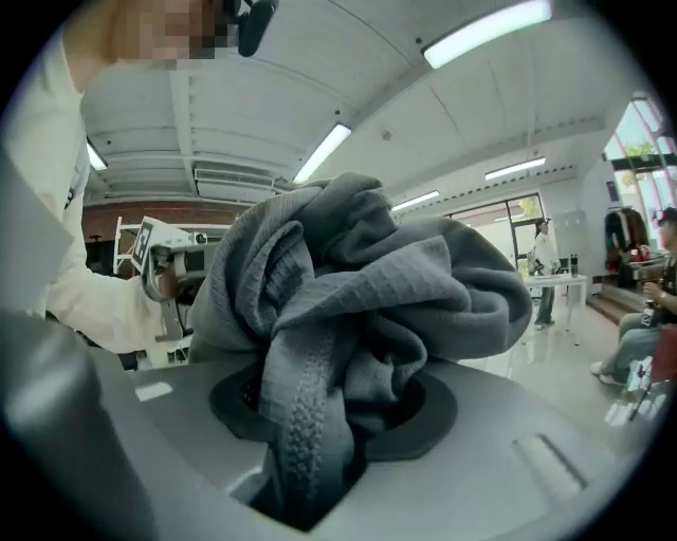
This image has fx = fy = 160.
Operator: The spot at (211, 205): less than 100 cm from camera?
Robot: no
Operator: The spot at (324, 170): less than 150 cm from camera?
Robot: no
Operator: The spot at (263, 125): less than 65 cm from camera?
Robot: no
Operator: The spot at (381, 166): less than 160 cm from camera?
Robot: no
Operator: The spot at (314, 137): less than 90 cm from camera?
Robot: no
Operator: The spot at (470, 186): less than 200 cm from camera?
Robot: no
